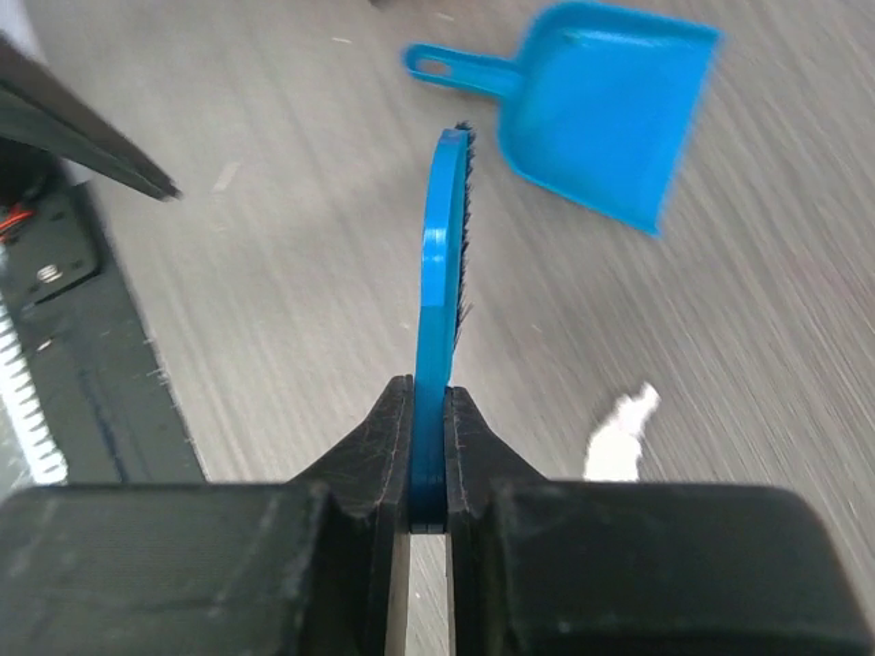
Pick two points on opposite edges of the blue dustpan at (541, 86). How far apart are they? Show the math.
Actual span ≈ 18.1 cm
Opposite edges: (411, 46), (685, 132)
Span in pixels = sqrt((685 - 411)^2 + (132 - 46)^2) = 287 px
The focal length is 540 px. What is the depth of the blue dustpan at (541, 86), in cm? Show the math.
Depth = focal length * actual span / span in pixels = 540 * 18.1 / 287 = 34.1 cm
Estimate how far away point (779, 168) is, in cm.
32.0
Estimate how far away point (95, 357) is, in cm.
38.9
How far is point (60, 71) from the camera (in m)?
0.402
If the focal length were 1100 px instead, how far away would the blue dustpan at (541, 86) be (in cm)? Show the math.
Depth = focal length * actual span / span in pixels = 1100 * 18.1 / 287 = 69.4 cm
